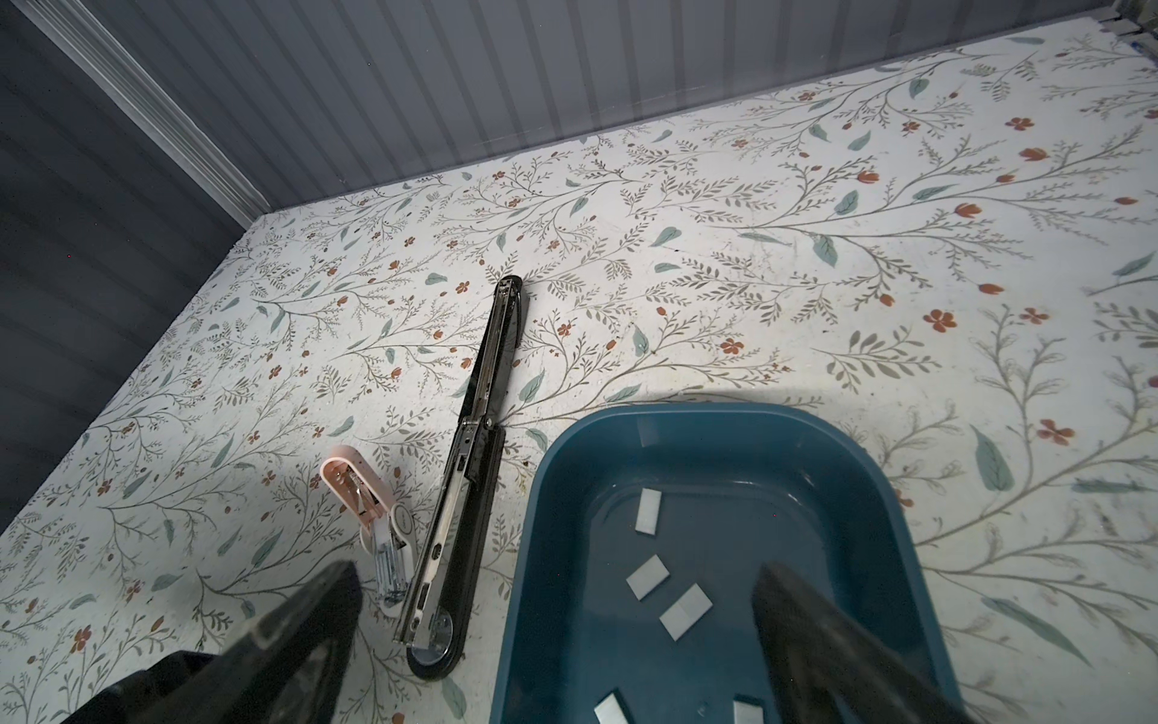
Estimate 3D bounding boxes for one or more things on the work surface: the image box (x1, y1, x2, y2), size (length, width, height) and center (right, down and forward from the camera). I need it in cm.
1. black long-arm stapler: [395, 276, 527, 680]; [27.7, 3.3, 3.1]; [-7.5, 5.4, 30.8] cm

